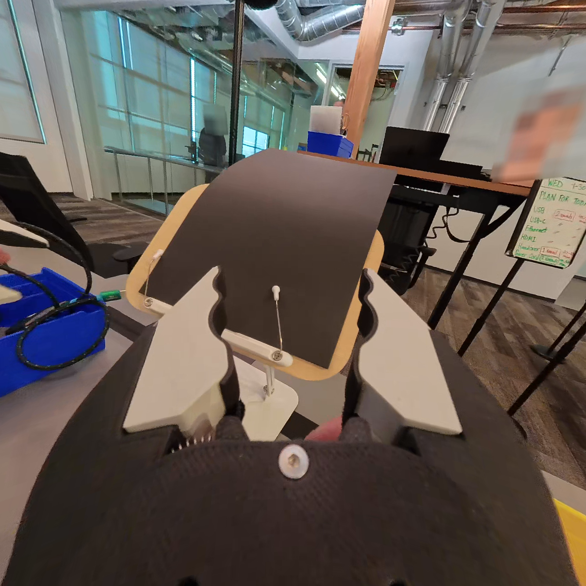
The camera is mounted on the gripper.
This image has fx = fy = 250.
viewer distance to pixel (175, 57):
4.625 m.
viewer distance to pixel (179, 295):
0.339 m.
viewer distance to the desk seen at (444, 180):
1.179 m.
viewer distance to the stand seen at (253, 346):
0.285 m.
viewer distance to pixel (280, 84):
4.226 m.
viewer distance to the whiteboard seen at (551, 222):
0.963 m.
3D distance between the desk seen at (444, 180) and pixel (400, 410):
1.434 m.
